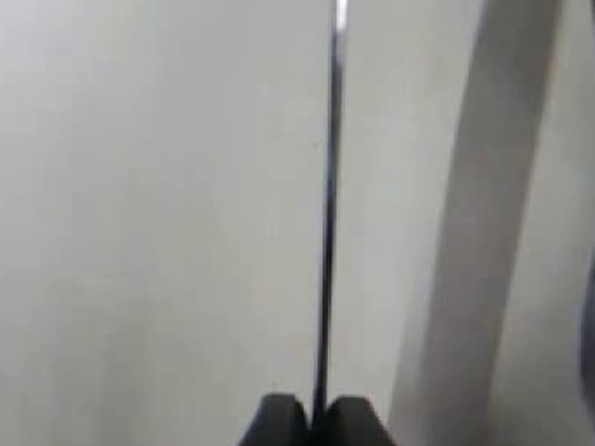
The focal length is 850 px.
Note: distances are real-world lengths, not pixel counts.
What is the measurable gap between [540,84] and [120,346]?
129 millimetres

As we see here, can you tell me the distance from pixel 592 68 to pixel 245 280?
0.263ft

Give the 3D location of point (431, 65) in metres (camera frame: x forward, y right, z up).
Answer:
(0.123, 0.019, 0.023)

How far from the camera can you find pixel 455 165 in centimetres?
12.0

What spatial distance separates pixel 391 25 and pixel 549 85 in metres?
0.030

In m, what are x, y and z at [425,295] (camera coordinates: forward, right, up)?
(0.126, 0.019, -0.011)

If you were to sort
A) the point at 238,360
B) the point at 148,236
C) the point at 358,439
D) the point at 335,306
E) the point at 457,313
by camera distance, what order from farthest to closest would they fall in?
the point at 148,236 > the point at 238,360 > the point at 335,306 > the point at 457,313 > the point at 358,439

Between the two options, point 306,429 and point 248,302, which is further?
point 248,302

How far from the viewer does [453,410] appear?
123 millimetres

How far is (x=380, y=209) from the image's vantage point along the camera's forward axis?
0.132 m

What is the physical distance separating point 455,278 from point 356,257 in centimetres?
2.1

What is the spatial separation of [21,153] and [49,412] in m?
0.074

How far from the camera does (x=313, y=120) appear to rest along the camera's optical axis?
0.144 meters

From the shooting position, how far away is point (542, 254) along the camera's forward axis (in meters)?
0.109

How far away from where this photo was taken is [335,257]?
0.463ft

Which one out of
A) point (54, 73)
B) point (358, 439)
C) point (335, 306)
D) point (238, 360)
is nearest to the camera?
point (358, 439)

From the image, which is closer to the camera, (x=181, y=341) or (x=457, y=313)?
(x=457, y=313)

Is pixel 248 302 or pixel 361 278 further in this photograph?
pixel 248 302

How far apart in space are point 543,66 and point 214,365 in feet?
0.308

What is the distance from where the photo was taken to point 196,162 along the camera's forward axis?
17.4 cm

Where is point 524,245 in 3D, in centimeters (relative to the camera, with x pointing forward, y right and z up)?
(11.2, 3.0, -0.3)

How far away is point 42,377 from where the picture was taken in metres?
0.243

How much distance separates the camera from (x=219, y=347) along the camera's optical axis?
17.1cm
